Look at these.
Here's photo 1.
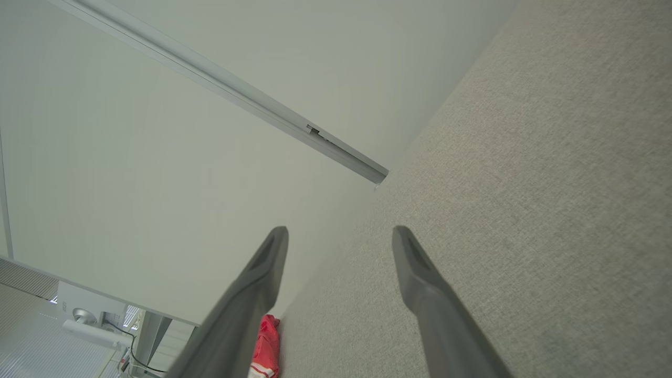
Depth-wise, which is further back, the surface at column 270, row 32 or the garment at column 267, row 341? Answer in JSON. {"answer": "surface at column 270, row 32"}
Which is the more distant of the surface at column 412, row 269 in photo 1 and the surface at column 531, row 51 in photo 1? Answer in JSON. {"answer": "surface at column 531, row 51 in photo 1"}
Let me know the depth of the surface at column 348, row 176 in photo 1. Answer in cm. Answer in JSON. {"answer_cm": 75.9}
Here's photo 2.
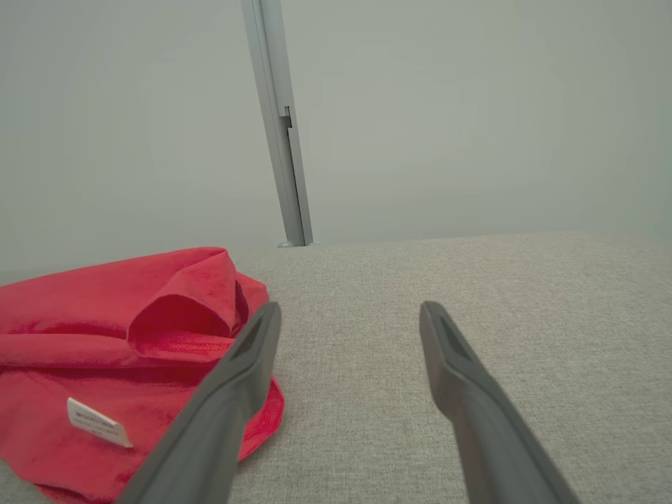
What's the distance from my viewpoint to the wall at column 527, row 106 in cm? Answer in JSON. {"answer_cm": 57.9}
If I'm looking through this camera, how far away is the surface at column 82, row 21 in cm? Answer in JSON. {"answer_cm": 60.0}
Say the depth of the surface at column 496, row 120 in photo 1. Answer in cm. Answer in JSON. {"answer_cm": 24.7}
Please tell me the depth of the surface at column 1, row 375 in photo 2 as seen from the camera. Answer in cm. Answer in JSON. {"answer_cm": 20.4}
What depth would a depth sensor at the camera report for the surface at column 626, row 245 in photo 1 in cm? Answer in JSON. {"answer_cm": 12.2}
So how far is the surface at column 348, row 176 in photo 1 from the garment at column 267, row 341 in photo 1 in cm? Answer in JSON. {"answer_cm": 47.5}
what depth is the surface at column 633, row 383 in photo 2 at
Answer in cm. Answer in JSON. {"answer_cm": 19.1}
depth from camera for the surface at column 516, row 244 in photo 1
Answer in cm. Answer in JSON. {"answer_cm": 17.2}
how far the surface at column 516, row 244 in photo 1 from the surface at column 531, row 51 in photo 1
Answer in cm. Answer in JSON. {"answer_cm": 21.3}
